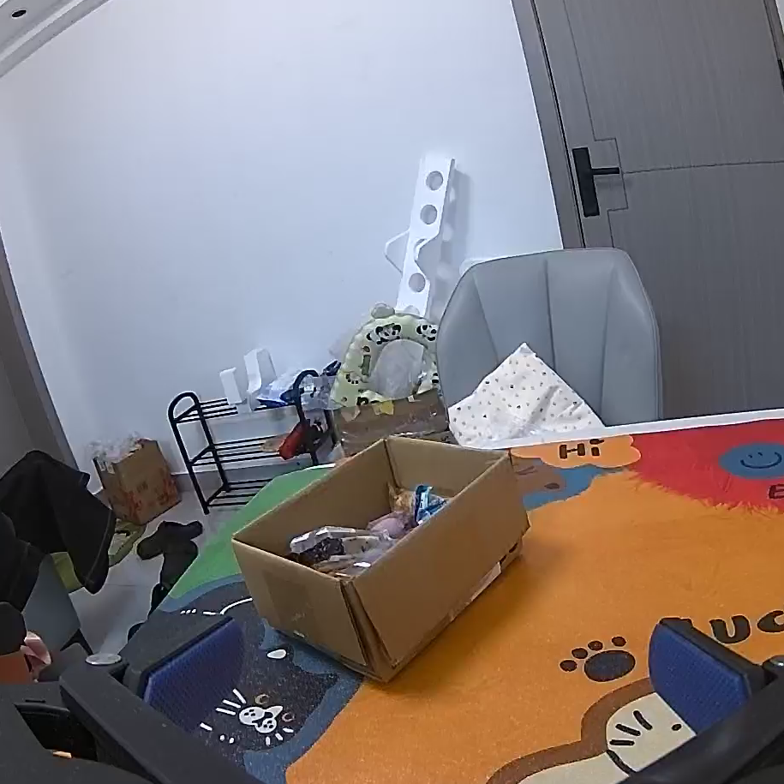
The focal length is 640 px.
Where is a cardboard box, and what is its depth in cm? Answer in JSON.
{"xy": [373, 620], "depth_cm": 44.0}
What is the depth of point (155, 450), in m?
2.755
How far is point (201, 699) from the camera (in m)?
0.111
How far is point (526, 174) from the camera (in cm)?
199.1
